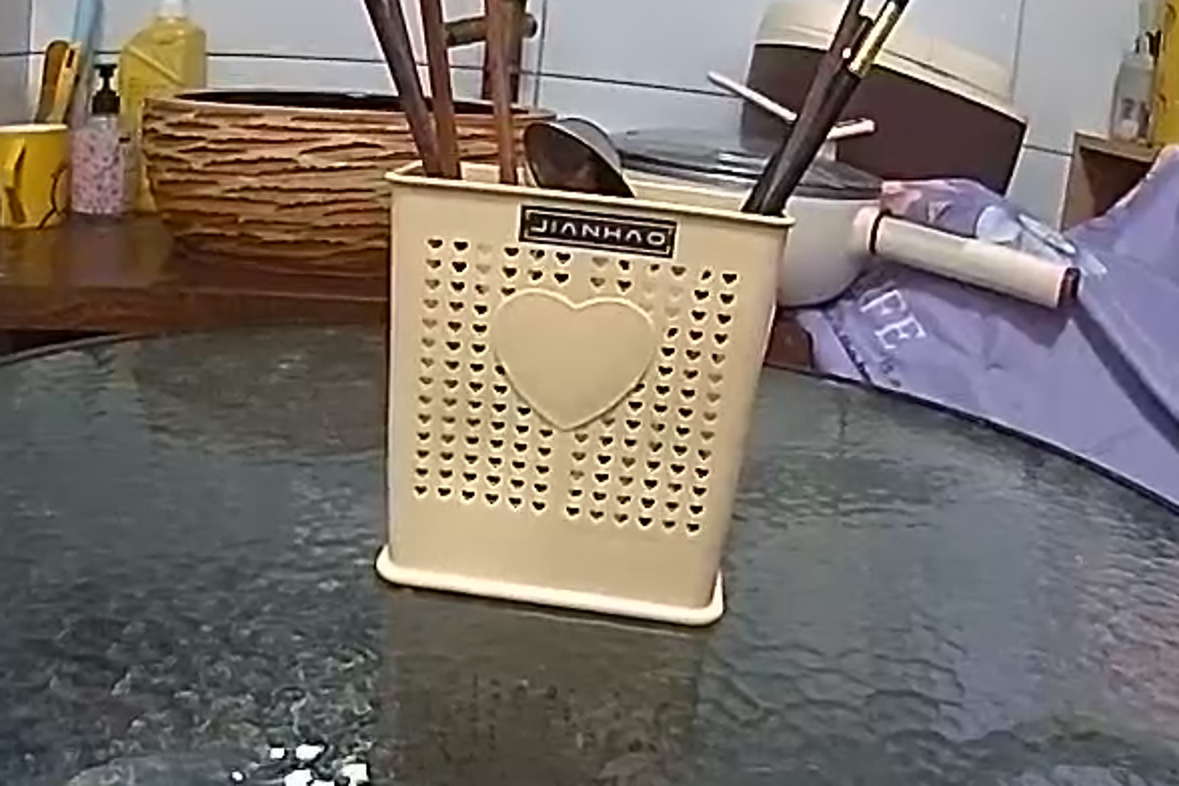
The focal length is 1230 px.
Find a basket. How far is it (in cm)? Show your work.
Pixel: (571, 347)
Endpoints: (533, 602), (589, 199)
Size in the image = sqrt((589 - 533)**2 + (602 - 199)**2) = 407 px
Physical size ~ 15.3 cm
Distance = focal length * physical size / size in the image = 1230 * 15.3 / 407 = 46.2 cm
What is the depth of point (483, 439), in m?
0.45
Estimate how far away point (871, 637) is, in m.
0.47
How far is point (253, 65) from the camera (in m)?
1.32
